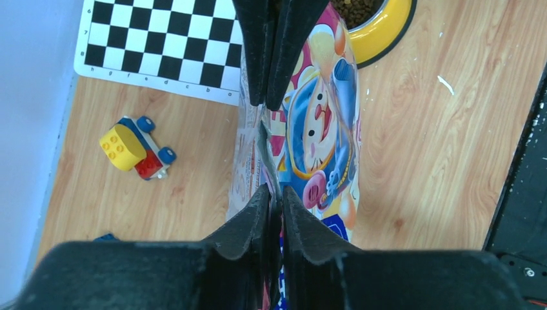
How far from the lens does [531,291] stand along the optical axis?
0.37 metres

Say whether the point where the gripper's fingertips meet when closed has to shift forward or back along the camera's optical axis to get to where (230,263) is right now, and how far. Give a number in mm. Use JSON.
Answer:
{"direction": "back", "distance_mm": 108}

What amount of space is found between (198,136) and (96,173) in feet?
0.68

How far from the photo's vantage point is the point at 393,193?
407 millimetres

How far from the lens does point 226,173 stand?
451 millimetres

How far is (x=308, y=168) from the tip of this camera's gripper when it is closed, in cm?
6.7

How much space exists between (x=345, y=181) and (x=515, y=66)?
309mm

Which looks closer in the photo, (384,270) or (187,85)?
(384,270)

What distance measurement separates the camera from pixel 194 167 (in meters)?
0.46

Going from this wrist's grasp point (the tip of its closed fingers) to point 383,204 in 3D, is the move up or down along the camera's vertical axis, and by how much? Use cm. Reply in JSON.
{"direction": "down", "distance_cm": 5.1}

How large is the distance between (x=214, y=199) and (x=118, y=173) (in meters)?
0.18

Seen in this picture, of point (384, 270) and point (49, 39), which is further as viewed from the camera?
point (49, 39)

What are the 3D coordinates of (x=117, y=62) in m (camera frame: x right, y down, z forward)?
(-0.279, -0.164, 0.479)

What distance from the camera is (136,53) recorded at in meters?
0.47

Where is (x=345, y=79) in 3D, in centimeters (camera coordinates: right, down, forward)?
(6.2, -7.2, 25.8)

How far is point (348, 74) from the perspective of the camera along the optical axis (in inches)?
10.29

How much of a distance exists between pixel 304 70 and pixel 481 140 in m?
0.34

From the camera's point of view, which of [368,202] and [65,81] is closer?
[368,202]

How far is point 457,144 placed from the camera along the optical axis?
15.37 inches

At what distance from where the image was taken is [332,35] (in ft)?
0.72

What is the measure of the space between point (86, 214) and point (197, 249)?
581 millimetres

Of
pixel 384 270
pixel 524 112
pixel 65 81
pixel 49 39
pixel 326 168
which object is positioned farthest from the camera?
pixel 65 81

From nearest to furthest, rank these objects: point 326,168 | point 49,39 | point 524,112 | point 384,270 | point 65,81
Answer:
point 384,270 < point 326,168 < point 524,112 < point 49,39 < point 65,81

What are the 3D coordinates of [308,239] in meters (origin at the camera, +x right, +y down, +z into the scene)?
(0.009, 0.024, 0.081)

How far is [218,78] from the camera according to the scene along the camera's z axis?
44.8cm

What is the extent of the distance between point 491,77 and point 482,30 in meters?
0.07

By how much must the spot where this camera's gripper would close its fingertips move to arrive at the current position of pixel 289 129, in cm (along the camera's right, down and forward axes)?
(0.8, -3.5, 2.8)
